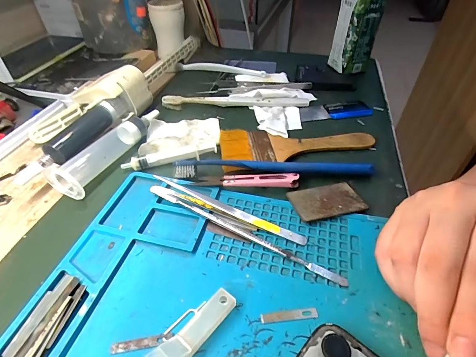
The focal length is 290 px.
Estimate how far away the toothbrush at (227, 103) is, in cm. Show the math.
Edges: (162, 102), (310, 102)
Physical size across the line of sight ≈ 18.7 cm
Size in the image = 310 - 162 = 148 px
Distance = focal length · physical size / size in the image = 290 · 18.7 / 148 = 36.6 cm
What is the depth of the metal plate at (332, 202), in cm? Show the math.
Edges: (286, 194), (368, 208)
Physical size across the line of sight ≈ 7.1 cm
Size in the image = √((368 - 286)² + (208 - 194)²) = 83 px
Distance = focal length · physical size / size in the image = 290 · 7.1 / 83 = 24.8 cm
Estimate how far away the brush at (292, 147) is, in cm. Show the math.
Edges: (219, 140), (374, 145)
Physical size across the line of sight ≈ 16.3 cm
Size in the image = √((374 - 219)² + (145 - 140)²) = 155 px
Distance = focal length · physical size / size in the image = 290 · 16.3 / 155 = 30.5 cm
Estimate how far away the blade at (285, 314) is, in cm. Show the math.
Edges: (260, 319), (317, 312)
Physical size across the line of sight ≈ 3.6 cm
Size in the image = √((317 - 260)² + (319 - 312)²) = 57 px
Distance = focal length · physical size / size in the image = 290 · 3.6 / 57 = 18.3 cm
